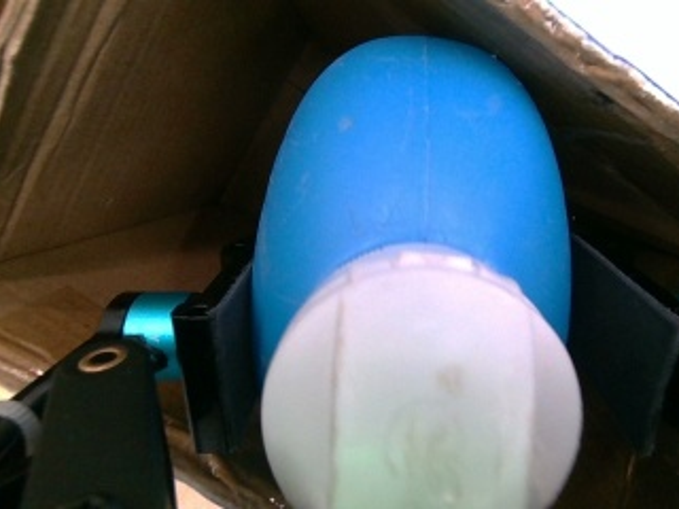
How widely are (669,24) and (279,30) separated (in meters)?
0.18

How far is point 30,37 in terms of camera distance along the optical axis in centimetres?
7.3

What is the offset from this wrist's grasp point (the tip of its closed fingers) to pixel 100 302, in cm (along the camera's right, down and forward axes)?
(-7.7, 0.5, 0.3)

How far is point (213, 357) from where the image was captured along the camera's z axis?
0.07 metres

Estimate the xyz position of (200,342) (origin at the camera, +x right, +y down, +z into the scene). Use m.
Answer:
(-0.021, 0.014, 0.073)

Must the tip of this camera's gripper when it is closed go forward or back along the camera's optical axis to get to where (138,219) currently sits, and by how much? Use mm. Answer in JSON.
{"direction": "forward", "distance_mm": 44}

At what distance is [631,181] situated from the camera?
0.327 feet

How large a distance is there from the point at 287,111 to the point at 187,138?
8.0 cm

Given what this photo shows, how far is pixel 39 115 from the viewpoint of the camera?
85mm

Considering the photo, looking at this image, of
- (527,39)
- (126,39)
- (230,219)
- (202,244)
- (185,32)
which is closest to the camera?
(527,39)

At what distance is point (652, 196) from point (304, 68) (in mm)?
165

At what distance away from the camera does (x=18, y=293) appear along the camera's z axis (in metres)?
0.10

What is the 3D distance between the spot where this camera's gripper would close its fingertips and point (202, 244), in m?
0.10

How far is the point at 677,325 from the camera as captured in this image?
0.217 feet

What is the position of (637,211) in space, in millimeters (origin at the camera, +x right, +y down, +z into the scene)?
(78, -11, 114)

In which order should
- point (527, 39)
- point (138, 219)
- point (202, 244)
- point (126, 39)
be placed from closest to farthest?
1. point (527, 39)
2. point (126, 39)
3. point (138, 219)
4. point (202, 244)

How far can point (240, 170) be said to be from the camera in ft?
0.75

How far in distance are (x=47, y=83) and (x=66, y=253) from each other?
0.05m

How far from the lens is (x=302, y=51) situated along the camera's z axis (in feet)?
0.70

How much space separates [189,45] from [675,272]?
0.14 metres

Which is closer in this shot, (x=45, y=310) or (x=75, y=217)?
(x=45, y=310)

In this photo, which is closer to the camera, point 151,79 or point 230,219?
point 151,79

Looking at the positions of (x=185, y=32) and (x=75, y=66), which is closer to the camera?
(x=75, y=66)

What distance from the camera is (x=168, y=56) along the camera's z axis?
116 mm

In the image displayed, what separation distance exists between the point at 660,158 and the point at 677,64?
0.587 ft

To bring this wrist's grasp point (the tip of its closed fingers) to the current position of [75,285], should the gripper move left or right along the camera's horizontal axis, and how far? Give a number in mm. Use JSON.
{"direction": "left", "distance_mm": 82}

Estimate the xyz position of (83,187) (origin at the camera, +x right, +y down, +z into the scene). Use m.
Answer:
(-0.060, -0.016, 0.114)
